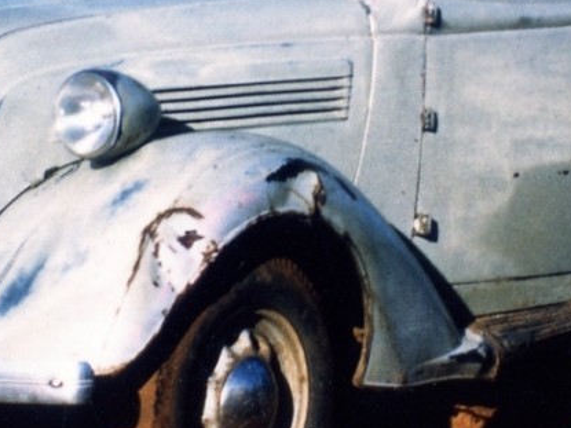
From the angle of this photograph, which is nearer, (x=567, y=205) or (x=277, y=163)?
(x=277, y=163)

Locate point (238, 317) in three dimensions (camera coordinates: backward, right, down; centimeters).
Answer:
(-445, -12, 26)

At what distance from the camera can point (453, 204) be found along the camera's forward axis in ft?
17.1

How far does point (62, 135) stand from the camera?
4.38 metres

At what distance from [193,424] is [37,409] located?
528mm

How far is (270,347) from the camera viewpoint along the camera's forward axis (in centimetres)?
459

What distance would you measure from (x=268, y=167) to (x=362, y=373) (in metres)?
0.66

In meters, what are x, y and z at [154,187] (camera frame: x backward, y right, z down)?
(-4.27, -0.32, -0.06)

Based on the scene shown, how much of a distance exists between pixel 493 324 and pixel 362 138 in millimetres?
683

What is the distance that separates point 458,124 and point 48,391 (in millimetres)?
1765

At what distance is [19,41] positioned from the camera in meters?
4.55

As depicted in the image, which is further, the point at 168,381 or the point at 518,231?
the point at 518,231

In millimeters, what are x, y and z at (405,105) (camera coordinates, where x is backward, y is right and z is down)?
(-5080, 349, -317)

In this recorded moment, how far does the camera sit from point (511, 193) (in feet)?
17.5

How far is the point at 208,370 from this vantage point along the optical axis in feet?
14.4

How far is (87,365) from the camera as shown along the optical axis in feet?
12.9

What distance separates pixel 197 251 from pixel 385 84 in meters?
1.14

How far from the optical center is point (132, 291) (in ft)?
13.3

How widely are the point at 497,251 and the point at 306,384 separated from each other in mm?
964

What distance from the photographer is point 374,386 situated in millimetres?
4671
